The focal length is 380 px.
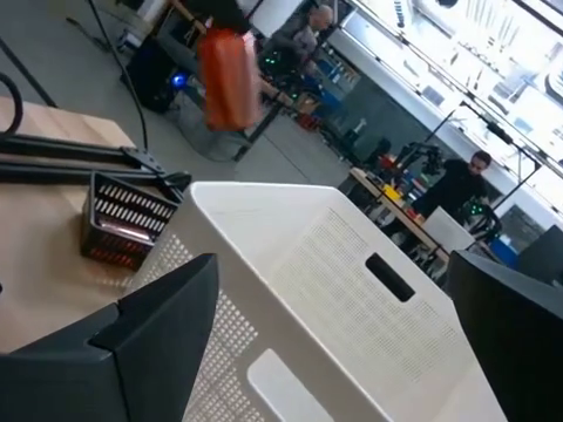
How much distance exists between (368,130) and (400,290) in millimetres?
4505

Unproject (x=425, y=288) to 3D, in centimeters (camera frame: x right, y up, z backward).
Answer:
(19.6, -10.6, -50.9)

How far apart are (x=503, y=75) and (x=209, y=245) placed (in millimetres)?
4941

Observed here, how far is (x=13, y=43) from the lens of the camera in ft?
9.203

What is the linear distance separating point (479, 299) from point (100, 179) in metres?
0.494

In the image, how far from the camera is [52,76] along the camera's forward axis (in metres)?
2.809

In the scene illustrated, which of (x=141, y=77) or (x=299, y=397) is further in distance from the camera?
(x=141, y=77)

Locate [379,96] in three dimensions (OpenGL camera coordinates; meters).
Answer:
(1.242, 1.444, -4.754)

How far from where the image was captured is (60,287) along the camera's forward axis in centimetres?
39.4

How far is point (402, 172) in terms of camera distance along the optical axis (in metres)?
3.572

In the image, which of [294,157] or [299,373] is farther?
[294,157]

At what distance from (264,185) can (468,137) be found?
4483 millimetres

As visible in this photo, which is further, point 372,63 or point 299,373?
point 372,63

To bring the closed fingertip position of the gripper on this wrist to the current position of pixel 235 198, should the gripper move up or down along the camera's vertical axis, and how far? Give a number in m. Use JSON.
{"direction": "up", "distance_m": 0.028}

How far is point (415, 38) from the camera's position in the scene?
15.003 feet

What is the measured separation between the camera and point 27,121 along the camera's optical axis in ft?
1.860

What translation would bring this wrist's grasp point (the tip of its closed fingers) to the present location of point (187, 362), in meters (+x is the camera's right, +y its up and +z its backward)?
(-0.039, -0.015, 0.023)

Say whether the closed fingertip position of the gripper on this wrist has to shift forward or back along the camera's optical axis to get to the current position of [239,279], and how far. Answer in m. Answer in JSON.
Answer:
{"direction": "forward", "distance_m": 0.109}

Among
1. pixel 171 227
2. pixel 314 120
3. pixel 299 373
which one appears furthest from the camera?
pixel 314 120

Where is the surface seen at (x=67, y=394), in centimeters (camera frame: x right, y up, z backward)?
(-2.7, -2.3, -5.0)

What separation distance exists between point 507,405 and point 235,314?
0.161m

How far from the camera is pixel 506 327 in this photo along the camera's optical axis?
0.080 meters

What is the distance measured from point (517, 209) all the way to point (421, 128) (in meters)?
1.437

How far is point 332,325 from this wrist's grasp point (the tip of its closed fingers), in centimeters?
47.6

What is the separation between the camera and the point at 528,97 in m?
4.013

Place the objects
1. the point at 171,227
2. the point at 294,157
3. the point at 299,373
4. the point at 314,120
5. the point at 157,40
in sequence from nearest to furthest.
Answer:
the point at 299,373 → the point at 171,227 → the point at 157,40 → the point at 294,157 → the point at 314,120

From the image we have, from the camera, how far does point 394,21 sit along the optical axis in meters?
4.679
